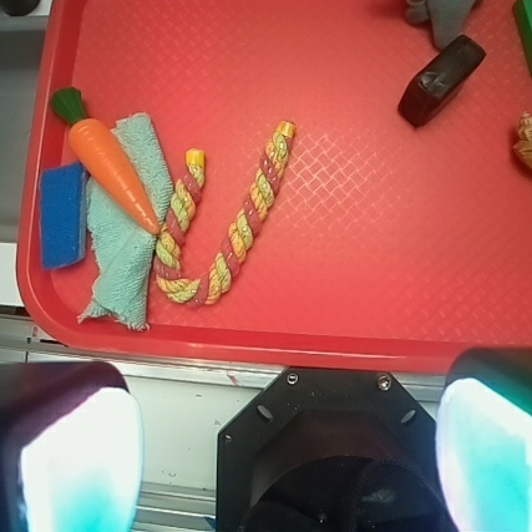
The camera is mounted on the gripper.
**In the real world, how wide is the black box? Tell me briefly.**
Around 2.4 centimeters across.

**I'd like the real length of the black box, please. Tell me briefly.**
Around 6.2 centimeters long.

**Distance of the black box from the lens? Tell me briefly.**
Somewhere near 24.3 centimeters.

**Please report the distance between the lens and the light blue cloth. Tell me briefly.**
The camera is 26.9 centimeters from the light blue cloth.

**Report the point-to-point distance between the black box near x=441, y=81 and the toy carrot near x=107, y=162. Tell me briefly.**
I get 21.5 centimeters.

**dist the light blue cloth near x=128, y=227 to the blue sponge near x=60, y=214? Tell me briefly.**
Approximately 4.9 centimeters.

